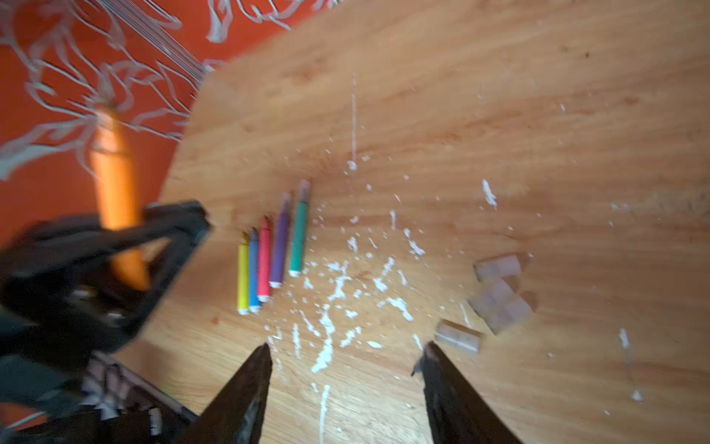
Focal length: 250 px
**Gripper pointing at the teal-green pen at <304, 188> with under 0.04 m of offset from its axis? (yes/no)**
no

**How far in front of the tool tip does the teal-green pen at <304, 188> sit along the gripper's pointing direction, ignoring sideways offset? A rough figure will do.**
0.29 m

**Tell me the sideways distance I'd have to cover to line up with the yellow pen at <242, 272>. A rough figure will do.**
0.16 m left

